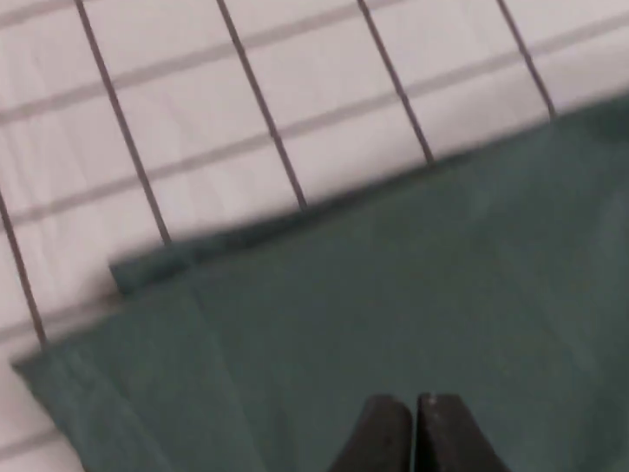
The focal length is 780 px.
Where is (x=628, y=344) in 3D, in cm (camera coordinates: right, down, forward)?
(10.1, 3.5, 24.3)

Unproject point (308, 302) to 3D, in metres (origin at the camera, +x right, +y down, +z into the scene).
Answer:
(-0.002, 0.022, 0.260)

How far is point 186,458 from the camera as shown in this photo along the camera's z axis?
0.856 ft

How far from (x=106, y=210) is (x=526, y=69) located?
0.160 m

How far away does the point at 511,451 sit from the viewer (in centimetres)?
24.2

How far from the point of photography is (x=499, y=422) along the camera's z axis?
0.804 ft

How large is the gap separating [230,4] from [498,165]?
4.72 inches

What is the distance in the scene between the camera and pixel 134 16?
306 mm

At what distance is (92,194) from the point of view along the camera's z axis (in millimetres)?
289

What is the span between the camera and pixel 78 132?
11.65 inches

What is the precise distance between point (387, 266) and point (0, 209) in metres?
0.139

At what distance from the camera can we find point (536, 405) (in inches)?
9.59

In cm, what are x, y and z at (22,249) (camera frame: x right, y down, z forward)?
(-10.1, 0.5, 28.7)

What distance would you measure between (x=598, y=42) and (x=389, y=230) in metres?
0.110

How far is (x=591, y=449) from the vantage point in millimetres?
238

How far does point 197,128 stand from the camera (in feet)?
0.956

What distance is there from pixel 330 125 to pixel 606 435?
5.62 inches

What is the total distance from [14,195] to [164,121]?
0.058m
